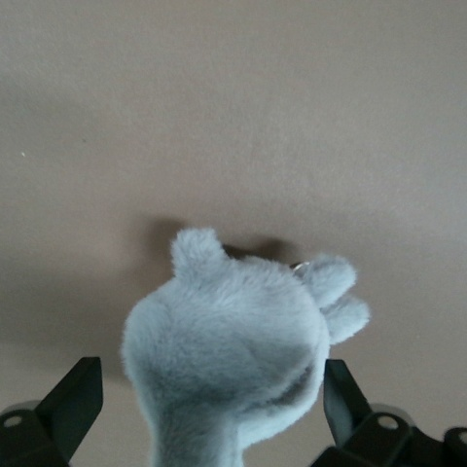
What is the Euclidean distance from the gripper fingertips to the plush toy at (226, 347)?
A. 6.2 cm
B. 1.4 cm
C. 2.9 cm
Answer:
C
